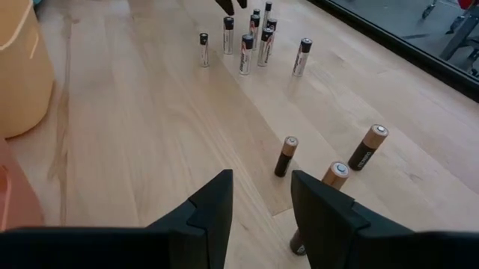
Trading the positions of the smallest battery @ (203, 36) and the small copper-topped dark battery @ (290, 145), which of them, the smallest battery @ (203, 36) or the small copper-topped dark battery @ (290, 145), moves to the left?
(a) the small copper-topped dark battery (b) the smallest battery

a

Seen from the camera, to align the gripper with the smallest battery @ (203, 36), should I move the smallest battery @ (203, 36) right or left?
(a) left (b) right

b

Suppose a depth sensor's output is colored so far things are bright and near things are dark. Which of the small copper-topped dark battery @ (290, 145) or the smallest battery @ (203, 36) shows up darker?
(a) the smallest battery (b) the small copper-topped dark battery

b

